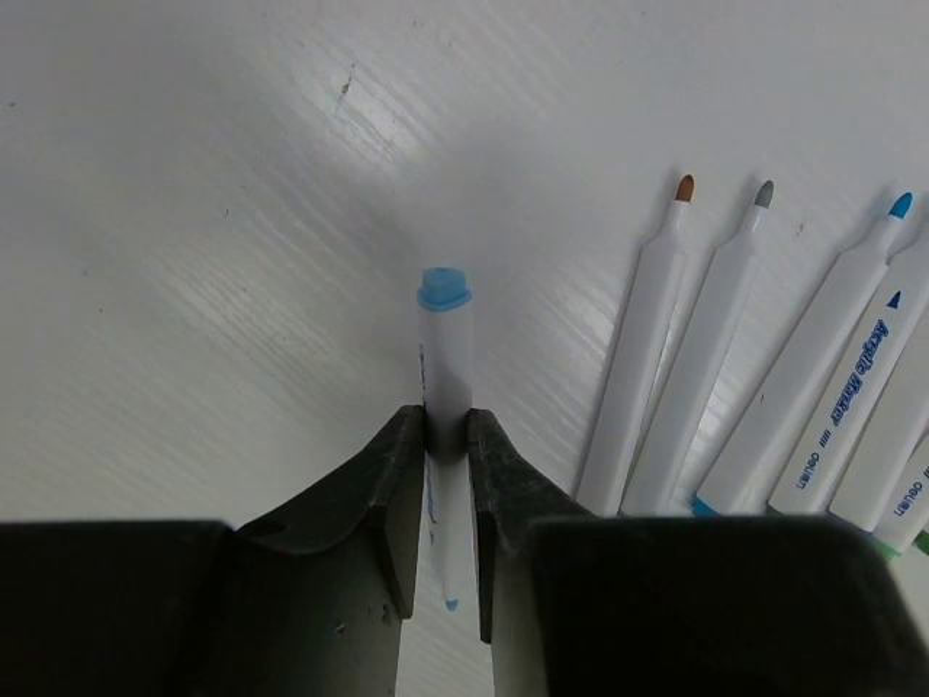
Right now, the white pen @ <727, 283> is 8.8 cm from the gripper tips.
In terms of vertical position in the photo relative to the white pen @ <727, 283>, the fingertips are further down.
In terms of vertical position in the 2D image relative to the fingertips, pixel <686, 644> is further down.
